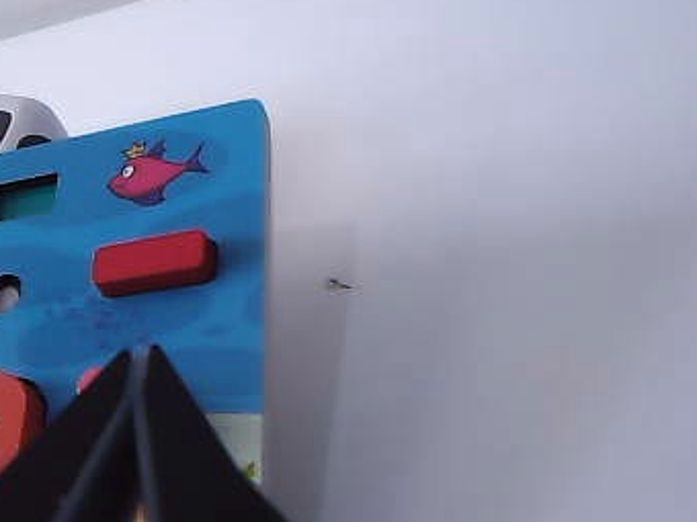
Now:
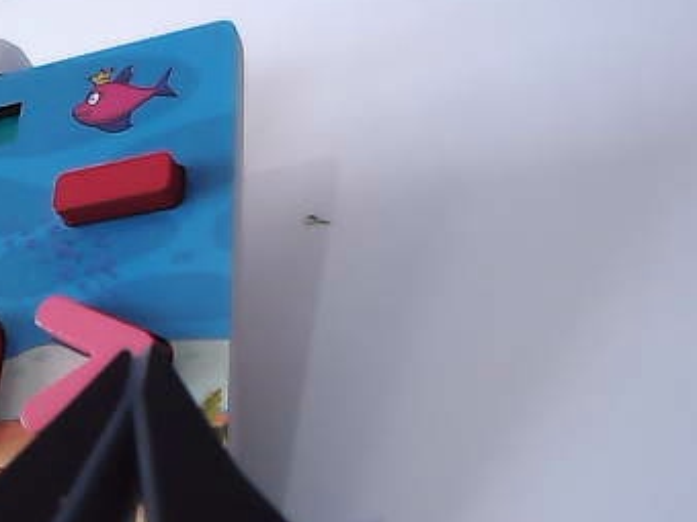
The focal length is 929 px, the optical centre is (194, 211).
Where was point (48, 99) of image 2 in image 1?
[83, 168]
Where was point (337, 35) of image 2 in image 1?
[354, 95]
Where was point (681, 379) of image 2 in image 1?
[689, 455]
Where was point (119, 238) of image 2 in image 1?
[155, 310]
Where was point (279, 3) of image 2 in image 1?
[297, 59]
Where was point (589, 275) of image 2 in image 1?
[601, 348]
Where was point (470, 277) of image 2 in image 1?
[487, 346]
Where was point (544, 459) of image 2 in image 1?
out of view
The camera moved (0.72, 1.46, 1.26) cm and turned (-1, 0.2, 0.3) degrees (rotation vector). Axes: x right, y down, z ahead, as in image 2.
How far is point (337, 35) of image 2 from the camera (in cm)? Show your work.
In image 1: (354, 95)
Lens distortion: small
Without the rotation = (354, 95) rotated by (1, -0.2, -0.3) degrees = (350, 78)
Disparity in y = 78 - 35 = 43 px
Pixels from centre = 78 - 211 = -133 px
Depth = (focal length * move down - pixels from centre * move ahead) / disparity = (929 * 1.46 - (-133) * 1.26) / 43 = (1356.34 - (-167.58)) / 43 = 1523.92 / 43 = 35.4 cm
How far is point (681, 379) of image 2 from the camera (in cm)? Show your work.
In image 1: (689, 455)
Lens distortion: small
Without the rotation = (689, 455) rotated by (1, -0.2, -0.3) degrees = (684, 435)
Disparity in y = 435 - 379 = 56 px
Pixels from centre = 435 - 211 = 224 px
Depth = (focal length * move down - pixels from centre * move ahead) / disparity = (929 * 1.46 - 224 * 1.26) / 56 = (1356.34 - 282.24) / 56 = 1074.1 / 56 = 19.2 cm
